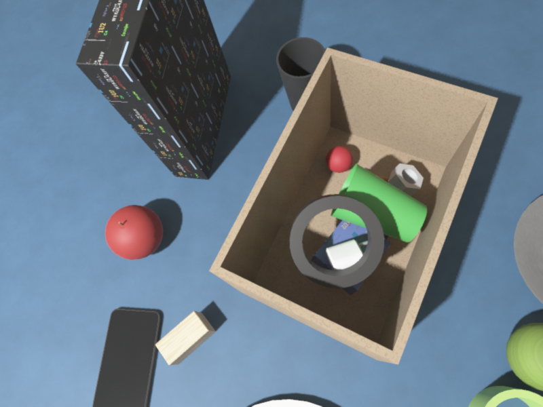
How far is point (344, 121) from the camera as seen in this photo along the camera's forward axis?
60.6 cm

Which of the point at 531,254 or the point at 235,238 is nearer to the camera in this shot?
the point at 235,238

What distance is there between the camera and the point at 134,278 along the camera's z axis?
0.600 meters

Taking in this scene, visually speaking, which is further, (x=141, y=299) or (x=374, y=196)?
(x=141, y=299)

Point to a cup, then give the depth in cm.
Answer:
(384, 203), 47.4 cm

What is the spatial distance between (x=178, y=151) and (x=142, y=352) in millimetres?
281

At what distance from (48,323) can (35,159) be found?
0.935 feet

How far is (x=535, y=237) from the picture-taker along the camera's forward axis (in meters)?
0.536

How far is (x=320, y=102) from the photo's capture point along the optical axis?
523 mm

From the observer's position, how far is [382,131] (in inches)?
22.97

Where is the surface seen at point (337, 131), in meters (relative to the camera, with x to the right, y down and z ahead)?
(0.104, -0.114, 0.636)

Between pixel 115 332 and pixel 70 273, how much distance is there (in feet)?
0.412

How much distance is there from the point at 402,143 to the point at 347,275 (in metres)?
0.243

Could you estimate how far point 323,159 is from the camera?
622 millimetres

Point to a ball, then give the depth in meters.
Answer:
(339, 159), 0.578 meters

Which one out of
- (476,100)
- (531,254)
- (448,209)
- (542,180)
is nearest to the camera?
(448,209)

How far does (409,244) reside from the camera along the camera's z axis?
561mm

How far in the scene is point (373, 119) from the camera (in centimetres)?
56.7

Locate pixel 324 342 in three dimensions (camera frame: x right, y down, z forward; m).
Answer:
(0.071, 0.185, 0.535)

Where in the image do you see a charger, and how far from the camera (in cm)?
(345,254), 47.6 cm
